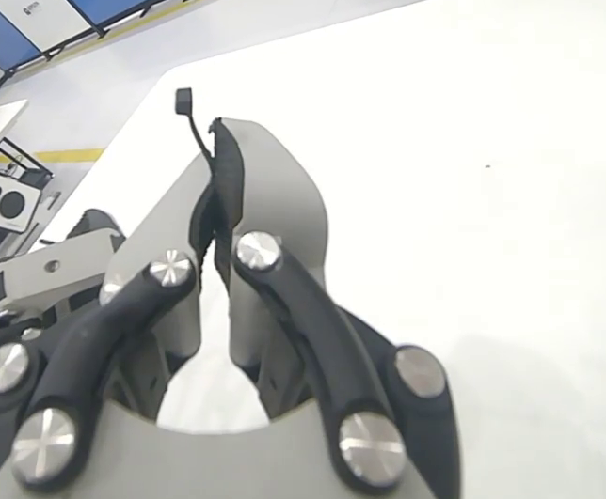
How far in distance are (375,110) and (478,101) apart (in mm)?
83

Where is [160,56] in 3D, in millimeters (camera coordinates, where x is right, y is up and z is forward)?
(-835, 1168, 2307)

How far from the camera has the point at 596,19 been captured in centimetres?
32.7

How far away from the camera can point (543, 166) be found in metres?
0.294

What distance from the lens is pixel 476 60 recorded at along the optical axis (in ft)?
1.186

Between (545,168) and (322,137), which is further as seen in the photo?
(322,137)

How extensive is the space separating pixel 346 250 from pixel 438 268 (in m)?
0.064

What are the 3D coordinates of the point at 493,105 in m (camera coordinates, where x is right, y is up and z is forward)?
(0.141, 0.111, 0.333)

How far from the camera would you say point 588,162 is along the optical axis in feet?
0.931

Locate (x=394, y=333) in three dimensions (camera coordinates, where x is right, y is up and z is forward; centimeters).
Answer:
(5.3, -4.5, 28.6)

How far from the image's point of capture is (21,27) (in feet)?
11.033

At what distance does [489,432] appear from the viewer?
0.802 ft

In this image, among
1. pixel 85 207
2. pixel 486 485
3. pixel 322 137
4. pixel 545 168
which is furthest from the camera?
pixel 85 207

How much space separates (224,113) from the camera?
0.511 m

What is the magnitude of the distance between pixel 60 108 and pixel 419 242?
10.157 ft

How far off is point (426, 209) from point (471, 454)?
0.145 metres

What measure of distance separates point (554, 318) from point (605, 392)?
0.118 feet

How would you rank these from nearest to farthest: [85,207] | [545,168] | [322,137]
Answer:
[545,168], [322,137], [85,207]

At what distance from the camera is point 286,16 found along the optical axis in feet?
6.129

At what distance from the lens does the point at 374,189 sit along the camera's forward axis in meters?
0.345

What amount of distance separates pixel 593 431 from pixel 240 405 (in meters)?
0.183

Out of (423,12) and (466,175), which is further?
(423,12)
